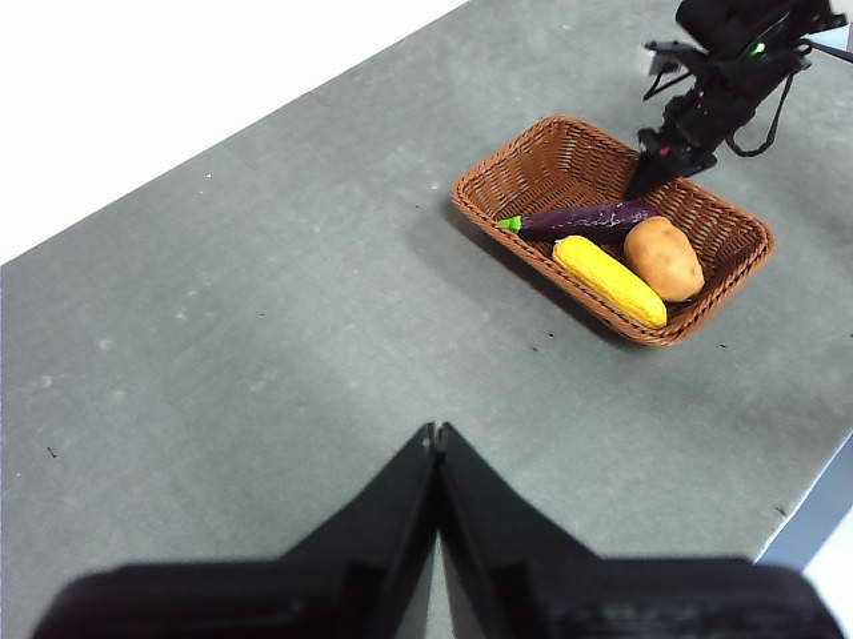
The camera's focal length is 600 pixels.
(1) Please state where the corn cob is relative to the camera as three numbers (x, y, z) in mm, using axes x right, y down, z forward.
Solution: (165, -41, 587)
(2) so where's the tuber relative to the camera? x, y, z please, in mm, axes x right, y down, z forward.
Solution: (223, -62, 592)
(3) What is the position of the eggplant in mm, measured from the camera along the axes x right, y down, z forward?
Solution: (153, -111, 651)
